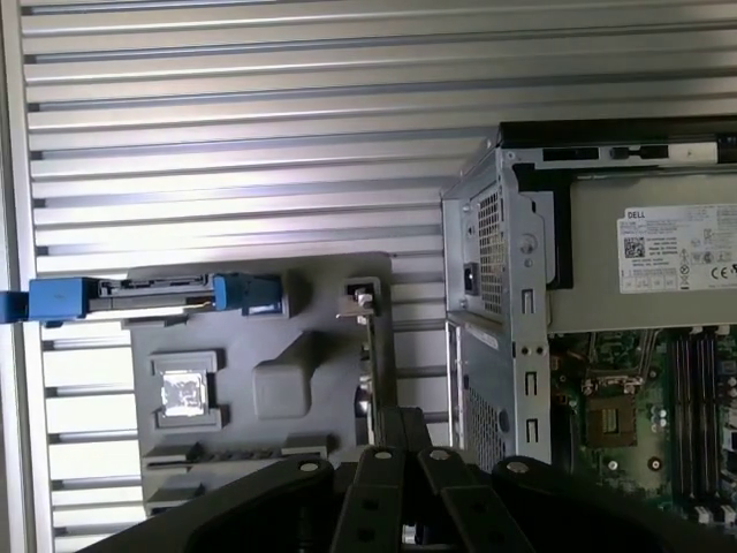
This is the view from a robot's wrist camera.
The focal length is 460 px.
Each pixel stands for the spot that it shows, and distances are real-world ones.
Please compute the straight-line distance between pixel (704, 389) and pixel (333, 423).
Answer:
About 30.2 cm.
Estimate the camera's range to the ram @ (244, 454).
Answer:
Roughly 37.0 cm from the viewpoint.
What's the distance to the gray holder @ (324, 347) from the camera position?
Answer:
Approximately 37.2 cm.
